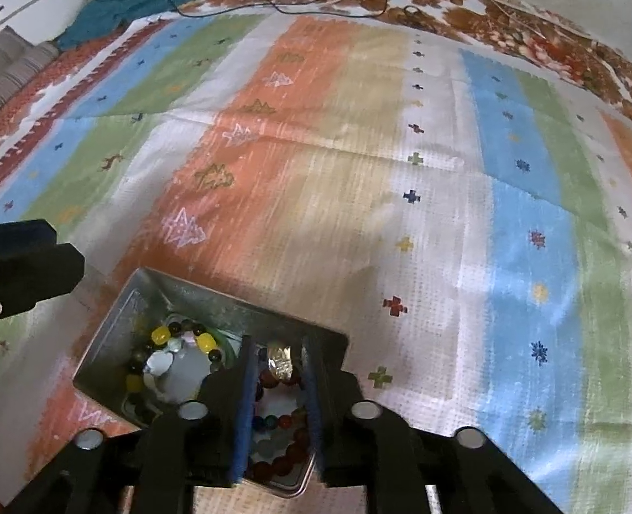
Roughly how much farther back than the spot at pixel (x=489, y=365) is the spot at pixel (x=450, y=165), in inches?
4.2 inches
How much is the distance from the spot at pixel (x=240, y=244) to the spot at pixel (x=479, y=129), in inches?
12.9 inches
How far is it from the spot at pixel (x=450, y=165) over to the spot at pixel (x=491, y=98), in inches?
8.5 inches
which one is more distant the spot at pixel (x=482, y=325) or the spot at pixel (x=479, y=129)
the spot at pixel (x=479, y=129)
Give me the range from the camera to the spot at pixel (x=514, y=72). Report lengths in inches.
19.7 inches
